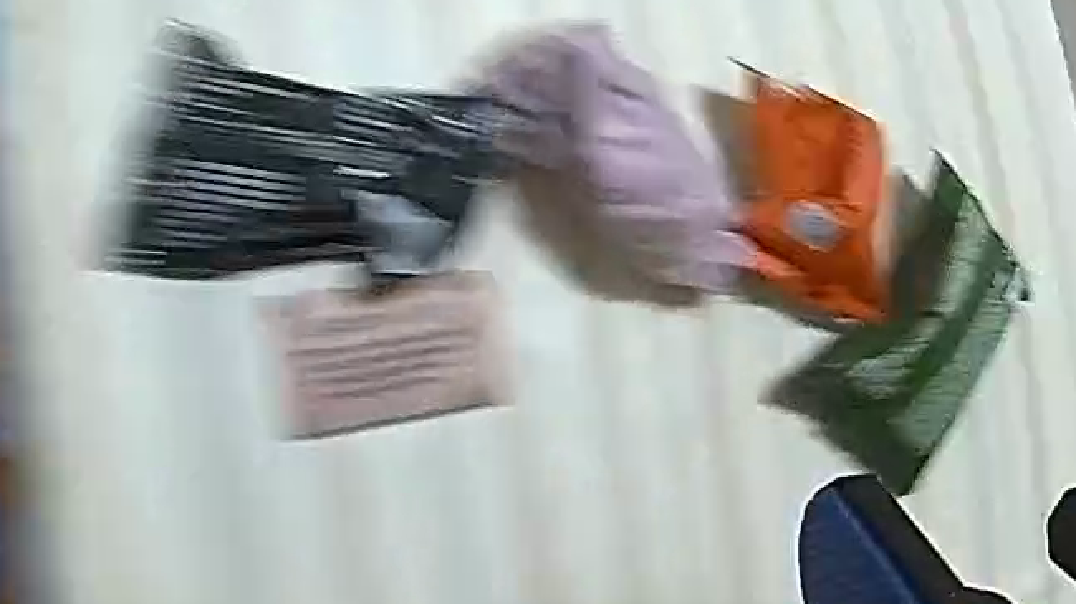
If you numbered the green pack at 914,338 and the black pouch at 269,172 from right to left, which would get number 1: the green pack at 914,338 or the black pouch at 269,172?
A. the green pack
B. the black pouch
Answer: A.
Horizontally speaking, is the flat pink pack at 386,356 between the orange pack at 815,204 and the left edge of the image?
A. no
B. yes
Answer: B.
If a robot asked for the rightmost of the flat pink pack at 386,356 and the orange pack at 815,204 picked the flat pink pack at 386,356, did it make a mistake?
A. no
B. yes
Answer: B.
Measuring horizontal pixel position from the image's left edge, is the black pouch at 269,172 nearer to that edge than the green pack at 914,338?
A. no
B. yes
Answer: B.
